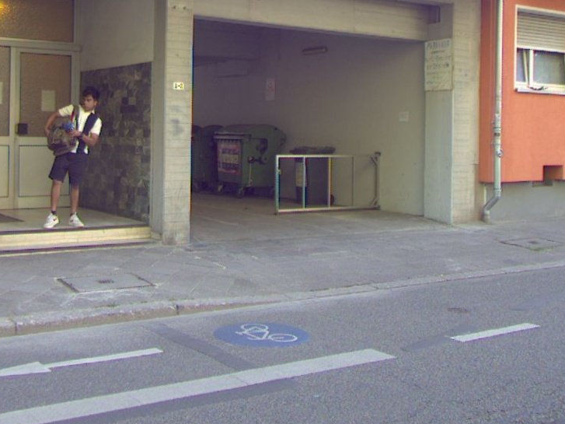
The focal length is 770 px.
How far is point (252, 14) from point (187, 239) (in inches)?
131

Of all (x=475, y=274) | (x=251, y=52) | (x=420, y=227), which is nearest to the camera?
(x=475, y=274)

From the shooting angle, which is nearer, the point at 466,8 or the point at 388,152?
the point at 466,8

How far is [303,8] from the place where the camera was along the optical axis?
11.2 metres

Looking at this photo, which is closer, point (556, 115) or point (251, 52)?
point (556, 115)

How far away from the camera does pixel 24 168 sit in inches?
421

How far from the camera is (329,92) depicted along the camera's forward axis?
48.7 feet

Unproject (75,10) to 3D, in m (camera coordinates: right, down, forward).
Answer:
(-3.08, -2.88, 10.95)

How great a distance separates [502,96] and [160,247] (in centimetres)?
680

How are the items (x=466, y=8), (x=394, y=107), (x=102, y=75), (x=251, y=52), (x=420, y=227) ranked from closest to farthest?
(x=102, y=75) < (x=420, y=227) < (x=466, y=8) < (x=394, y=107) < (x=251, y=52)

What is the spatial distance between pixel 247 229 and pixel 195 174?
647cm

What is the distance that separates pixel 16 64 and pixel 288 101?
6.57 m

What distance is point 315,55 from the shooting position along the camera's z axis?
593 inches

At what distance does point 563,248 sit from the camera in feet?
35.9

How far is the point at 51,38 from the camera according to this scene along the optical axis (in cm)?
1070

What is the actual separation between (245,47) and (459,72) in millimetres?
5243

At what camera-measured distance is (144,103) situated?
9441 mm

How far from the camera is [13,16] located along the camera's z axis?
1036 cm

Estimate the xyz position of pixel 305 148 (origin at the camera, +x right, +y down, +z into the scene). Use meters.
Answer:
(0.36, -1.03, 13.10)

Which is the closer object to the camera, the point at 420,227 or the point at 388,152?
the point at 420,227

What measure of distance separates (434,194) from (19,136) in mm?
6619

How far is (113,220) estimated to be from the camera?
30.7 ft

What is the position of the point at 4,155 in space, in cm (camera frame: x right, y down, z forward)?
(-397, -75, 1048)
